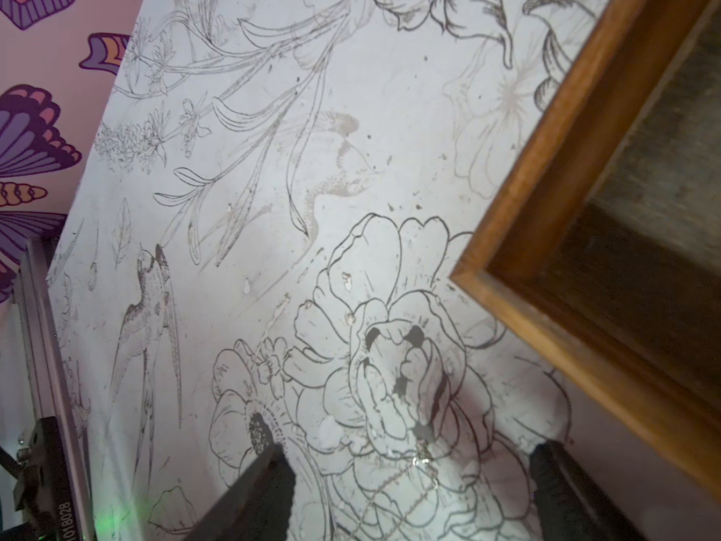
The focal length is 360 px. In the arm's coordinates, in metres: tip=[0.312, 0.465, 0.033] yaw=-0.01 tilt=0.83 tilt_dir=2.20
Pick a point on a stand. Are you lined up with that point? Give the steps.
Stand: pixel (546, 166)
Going straight down, the gripper lands at: (451, 442)
Gap right in the image ≈ 0.040 m
Gap up in the image ≈ 0.062 m
Image right, in the arm's axes = (cos(yaw), sin(yaw)) = (cos(-0.01), sin(-0.01)) = (1.000, -0.010)
Image up, in the arm's axes = (-sin(yaw), cos(yaw)) = (0.010, 1.000)
Move = gap right · image right + gap up · image up = 0.040 · (1.000, -0.010) + 0.062 · (0.010, 1.000) = (0.041, 0.062) m
New position = tip + move = (0.312, 0.465) + (0.041, 0.062) = (0.353, 0.527) m
Length of the move = √(0.041² + 0.062²) = 0.074 m
Lined up (within 0.02 m)? 0.074 ≥ 0.02, so no
